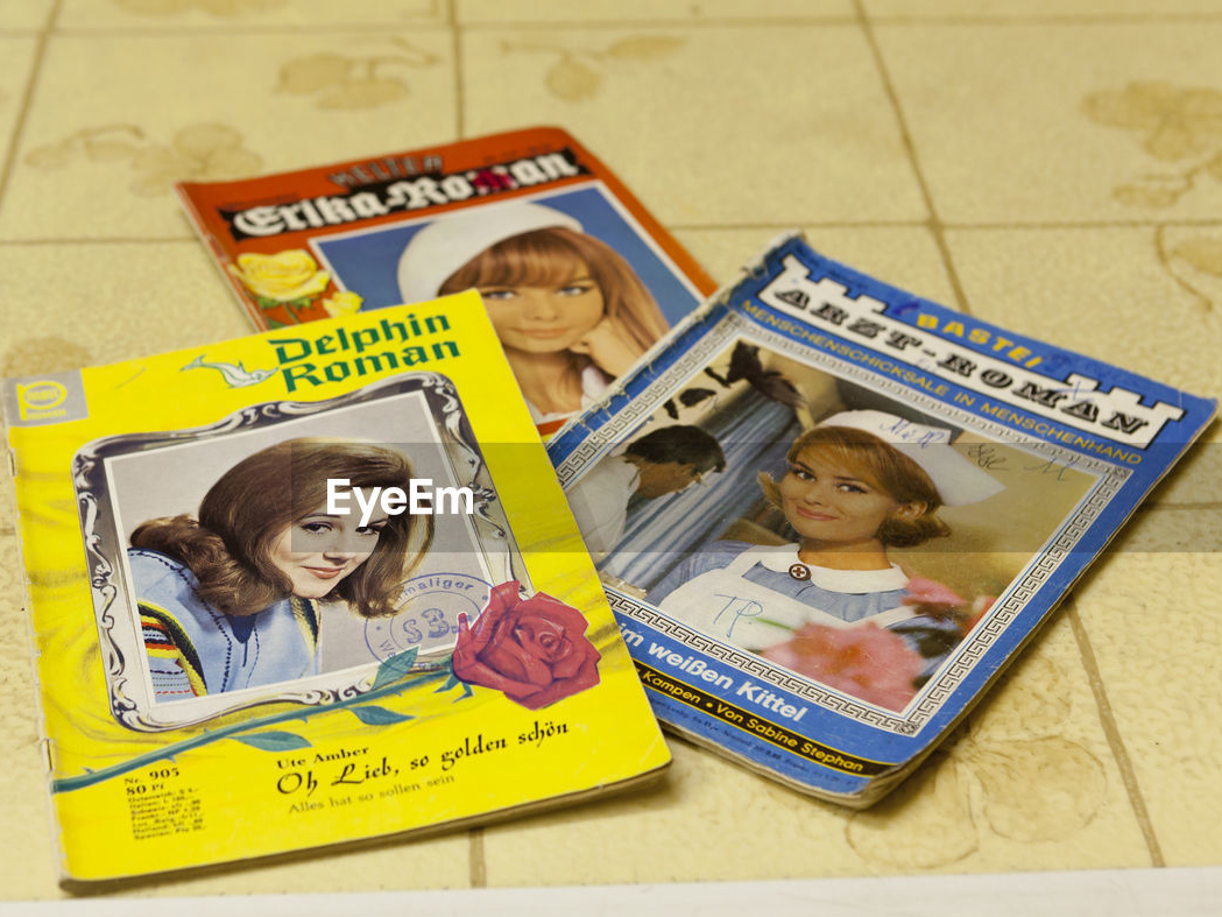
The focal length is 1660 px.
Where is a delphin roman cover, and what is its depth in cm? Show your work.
Pixel: (306, 597)
Edge pixels: (25, 552), (620, 642)
Size in the image = sqrt((620 - 25)**2 + (642 - 552)**2) = 602 px
Real size ~ 16.7 cm
Depth = focal length * real size / size in the image = 1660 * 16.7 / 602 = 46.0 cm
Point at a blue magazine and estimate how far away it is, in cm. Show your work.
Pixel: (849, 514)
Edge pixels: (612, 604), (1212, 402)
Size in the image = sqrt((1212 - 612)**2 + (604 - 402)**2) = 633 px
Real size ~ 18.6 cm
Depth = focal length * real size / size in the image = 1660 * 18.6 / 633 = 48.8 cm
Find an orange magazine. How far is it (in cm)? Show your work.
Pixel: (463, 239)
Edge pixels: (185, 207), (713, 288)
Size in the image = sqrt((713 - 185)**2 + (288 - 207)**2) = 534 px
Real size ~ 18.2 cm
Depth = focal length * real size / size in the image = 1660 * 18.2 / 534 = 56.6 cm
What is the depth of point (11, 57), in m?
0.651
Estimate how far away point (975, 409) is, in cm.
51.0
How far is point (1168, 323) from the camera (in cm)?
54.7
